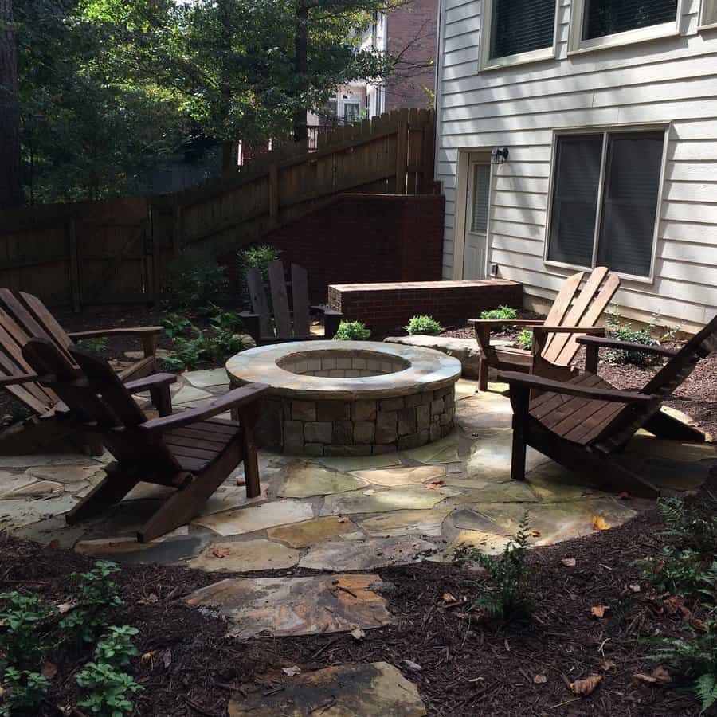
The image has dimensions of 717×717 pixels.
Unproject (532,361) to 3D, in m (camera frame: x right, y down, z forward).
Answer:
(1.38, 0.02, 6.02)

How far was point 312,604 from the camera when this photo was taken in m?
2.90

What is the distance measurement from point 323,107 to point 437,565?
13057 millimetres

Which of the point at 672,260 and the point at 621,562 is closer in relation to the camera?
the point at 621,562

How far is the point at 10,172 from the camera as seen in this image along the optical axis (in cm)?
1062

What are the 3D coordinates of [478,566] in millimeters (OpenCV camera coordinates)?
(514, 893, 3246)

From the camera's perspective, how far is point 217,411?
374 centimetres

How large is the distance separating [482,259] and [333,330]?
3952 mm

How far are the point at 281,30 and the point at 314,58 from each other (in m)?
1.30

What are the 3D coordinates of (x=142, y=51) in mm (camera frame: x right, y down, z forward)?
(-3745, -5317, 13109)

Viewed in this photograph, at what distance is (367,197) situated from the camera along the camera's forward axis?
11.2 meters

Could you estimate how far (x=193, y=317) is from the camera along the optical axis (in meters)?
10.4

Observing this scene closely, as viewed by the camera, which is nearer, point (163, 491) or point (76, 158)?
point (163, 491)

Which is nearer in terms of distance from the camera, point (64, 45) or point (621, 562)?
point (621, 562)

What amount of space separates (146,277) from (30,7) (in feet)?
13.6

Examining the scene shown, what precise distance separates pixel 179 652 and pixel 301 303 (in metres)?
5.60

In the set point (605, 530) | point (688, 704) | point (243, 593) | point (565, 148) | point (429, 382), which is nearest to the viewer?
point (688, 704)

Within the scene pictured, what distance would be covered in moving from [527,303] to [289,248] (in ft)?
13.1

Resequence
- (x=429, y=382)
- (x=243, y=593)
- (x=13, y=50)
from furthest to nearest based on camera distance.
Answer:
(x=13, y=50) → (x=429, y=382) → (x=243, y=593)

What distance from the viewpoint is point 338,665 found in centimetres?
250

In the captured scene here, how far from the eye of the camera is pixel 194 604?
2912mm

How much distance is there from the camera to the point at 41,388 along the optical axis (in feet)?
16.5

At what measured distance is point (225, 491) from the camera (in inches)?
171
